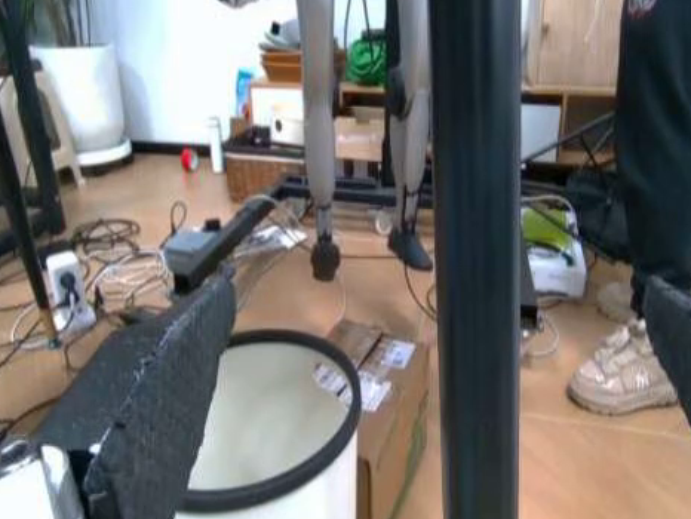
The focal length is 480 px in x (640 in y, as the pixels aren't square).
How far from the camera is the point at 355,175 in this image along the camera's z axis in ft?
6.887

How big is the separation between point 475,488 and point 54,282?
4.769ft

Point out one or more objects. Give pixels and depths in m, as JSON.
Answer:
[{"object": "black table leg", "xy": [475, 266], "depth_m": 0.241}]

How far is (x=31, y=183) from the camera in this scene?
2228 mm

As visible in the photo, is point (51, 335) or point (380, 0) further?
point (380, 0)

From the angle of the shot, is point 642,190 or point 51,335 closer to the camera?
point 642,190

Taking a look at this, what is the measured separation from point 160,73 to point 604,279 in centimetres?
248.4

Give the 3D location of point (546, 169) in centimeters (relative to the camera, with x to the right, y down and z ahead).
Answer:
(90.7, -30.3, 208.7)

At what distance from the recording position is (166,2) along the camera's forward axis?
9.036 feet

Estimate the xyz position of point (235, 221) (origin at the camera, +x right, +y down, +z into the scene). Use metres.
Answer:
(-0.370, -0.097, 1.688)

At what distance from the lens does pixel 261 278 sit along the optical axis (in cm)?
170.2

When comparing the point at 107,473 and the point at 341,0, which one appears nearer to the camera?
the point at 107,473

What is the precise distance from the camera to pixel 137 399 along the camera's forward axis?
79 millimetres

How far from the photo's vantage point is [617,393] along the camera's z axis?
1004 mm

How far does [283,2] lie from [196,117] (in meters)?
0.739

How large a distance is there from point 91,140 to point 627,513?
2.712 metres

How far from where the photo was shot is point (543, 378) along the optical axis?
1162 millimetres

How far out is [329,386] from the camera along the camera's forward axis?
53.4cm
